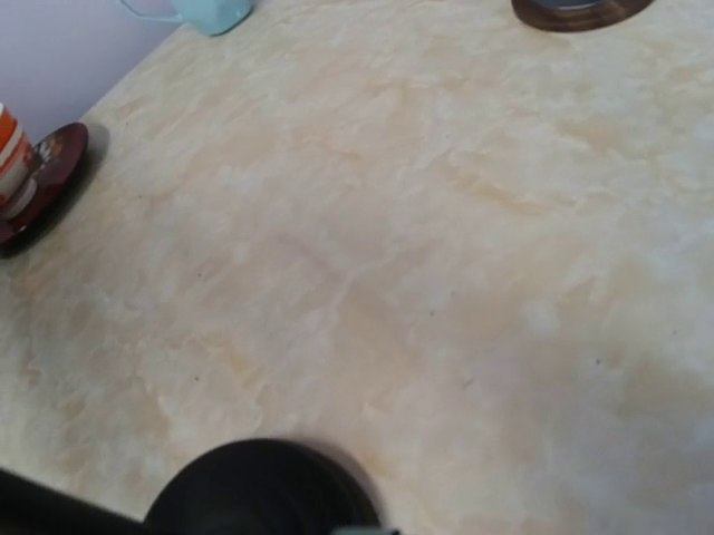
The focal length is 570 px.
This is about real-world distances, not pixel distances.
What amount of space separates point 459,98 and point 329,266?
0.12 m

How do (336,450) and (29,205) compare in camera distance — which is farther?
(29,205)

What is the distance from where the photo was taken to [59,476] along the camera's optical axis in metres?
0.28

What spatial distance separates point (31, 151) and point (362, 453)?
0.45 meters

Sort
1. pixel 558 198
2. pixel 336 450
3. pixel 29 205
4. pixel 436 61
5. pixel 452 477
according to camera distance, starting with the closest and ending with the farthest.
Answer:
pixel 452 477 < pixel 336 450 < pixel 558 198 < pixel 436 61 < pixel 29 205

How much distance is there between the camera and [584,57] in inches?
11.17

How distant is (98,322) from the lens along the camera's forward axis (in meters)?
0.34

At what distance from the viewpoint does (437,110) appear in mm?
312

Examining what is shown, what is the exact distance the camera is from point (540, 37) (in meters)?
0.31

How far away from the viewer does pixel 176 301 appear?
320mm

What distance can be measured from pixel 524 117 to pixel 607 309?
0.12 metres

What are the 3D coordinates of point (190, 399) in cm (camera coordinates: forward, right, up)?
(27.1, -7.9, -6.5)

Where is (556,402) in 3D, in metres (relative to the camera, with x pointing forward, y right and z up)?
(0.191, 0.072, -0.047)

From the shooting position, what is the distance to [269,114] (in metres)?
0.39

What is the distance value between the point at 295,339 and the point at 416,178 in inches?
4.00

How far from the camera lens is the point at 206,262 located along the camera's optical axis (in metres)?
0.33

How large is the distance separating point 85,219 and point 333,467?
33.3 cm

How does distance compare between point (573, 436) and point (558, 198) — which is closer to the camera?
point (573, 436)

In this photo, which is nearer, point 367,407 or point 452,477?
point 452,477

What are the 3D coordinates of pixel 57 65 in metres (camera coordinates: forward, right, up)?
(0.593, -0.340, 0.234)

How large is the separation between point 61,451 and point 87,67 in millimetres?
491

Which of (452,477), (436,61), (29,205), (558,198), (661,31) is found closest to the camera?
(452,477)

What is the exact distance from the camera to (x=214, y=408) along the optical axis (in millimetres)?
261
